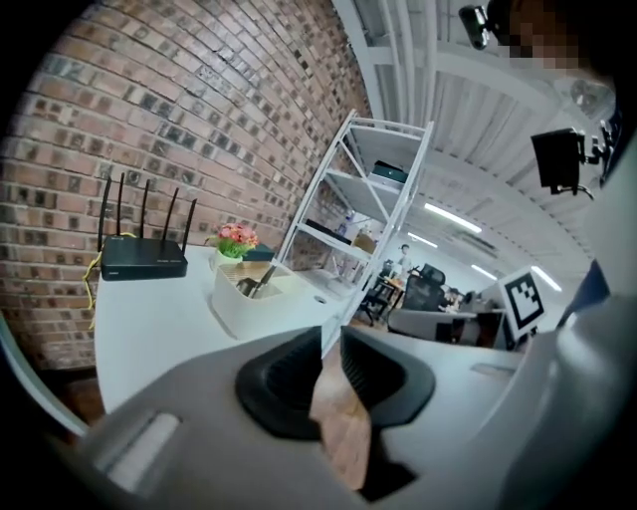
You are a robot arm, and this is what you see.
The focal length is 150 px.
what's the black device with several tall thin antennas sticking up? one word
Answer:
router
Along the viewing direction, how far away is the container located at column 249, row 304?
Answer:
Around 249 mm
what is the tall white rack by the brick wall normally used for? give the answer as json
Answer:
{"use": "storing things on shelves"}
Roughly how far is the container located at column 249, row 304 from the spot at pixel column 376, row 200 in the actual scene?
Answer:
Around 769 mm
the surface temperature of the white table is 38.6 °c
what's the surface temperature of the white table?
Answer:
38.6 °c
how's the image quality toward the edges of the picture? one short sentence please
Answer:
the edges are distorted by the wide fisheye lens and fade to black in the corners.
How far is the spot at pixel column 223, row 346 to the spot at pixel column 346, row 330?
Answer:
Around 295 mm
